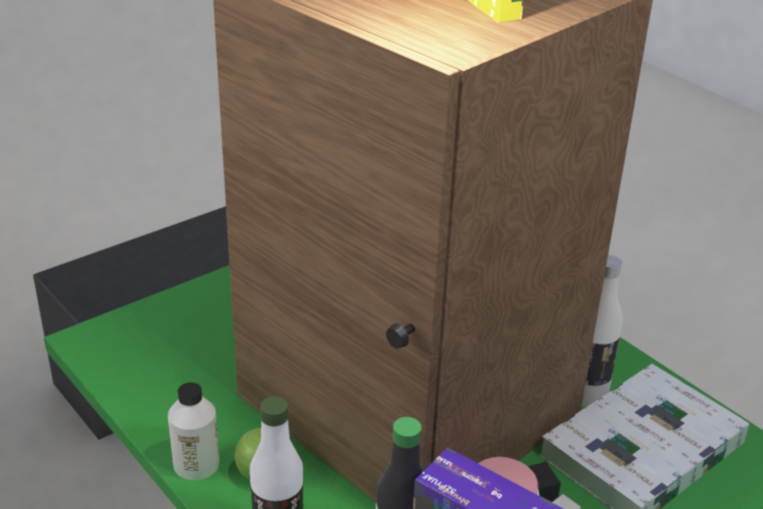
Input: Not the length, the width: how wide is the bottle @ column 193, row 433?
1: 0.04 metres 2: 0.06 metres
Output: 2: 0.06 metres
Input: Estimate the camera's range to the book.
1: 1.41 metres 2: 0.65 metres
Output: 1: 1.41 metres
